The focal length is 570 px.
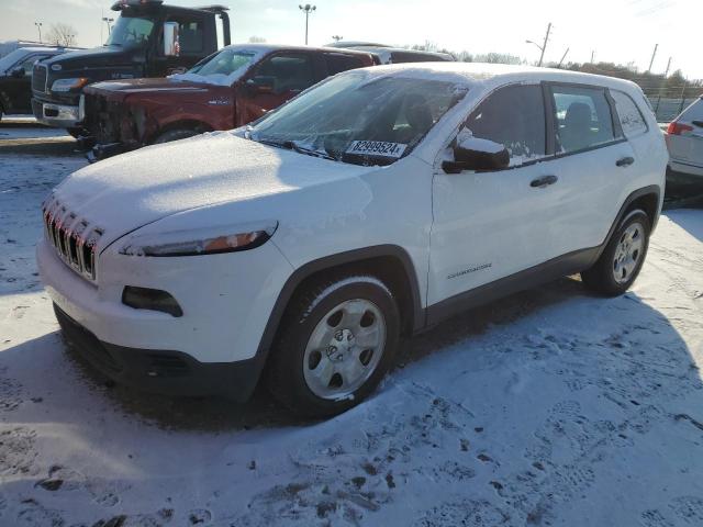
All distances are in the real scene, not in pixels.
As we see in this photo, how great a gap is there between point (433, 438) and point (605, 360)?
5.01ft

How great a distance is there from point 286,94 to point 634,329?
5.04m

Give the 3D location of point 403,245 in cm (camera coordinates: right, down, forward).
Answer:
(26, -9, 285)

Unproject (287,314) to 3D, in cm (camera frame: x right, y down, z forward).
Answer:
(-29, 23, 259)

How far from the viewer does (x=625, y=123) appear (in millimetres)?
4430

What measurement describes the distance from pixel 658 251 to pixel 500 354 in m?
3.41

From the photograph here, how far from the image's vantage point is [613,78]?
4566 millimetres

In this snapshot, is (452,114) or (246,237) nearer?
(246,237)

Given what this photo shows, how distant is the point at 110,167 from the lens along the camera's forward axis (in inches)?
121

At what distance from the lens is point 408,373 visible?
11.0ft

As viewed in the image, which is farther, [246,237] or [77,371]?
[77,371]

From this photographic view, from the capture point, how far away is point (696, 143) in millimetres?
7895

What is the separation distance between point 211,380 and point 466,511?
1.19 m

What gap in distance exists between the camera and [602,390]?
10.8 ft

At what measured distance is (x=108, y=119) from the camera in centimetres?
683

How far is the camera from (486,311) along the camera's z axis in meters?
4.33

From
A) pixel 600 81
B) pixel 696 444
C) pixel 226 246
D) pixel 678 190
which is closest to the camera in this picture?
pixel 226 246

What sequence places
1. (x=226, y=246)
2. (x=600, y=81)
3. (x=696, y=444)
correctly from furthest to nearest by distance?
(x=600, y=81), (x=696, y=444), (x=226, y=246)

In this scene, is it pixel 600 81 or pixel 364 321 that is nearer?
pixel 364 321

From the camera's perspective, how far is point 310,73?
298 inches

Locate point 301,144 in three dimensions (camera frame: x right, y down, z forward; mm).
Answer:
(-292, -696, 3342)

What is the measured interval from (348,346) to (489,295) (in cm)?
109

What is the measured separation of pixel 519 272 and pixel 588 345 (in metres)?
0.75
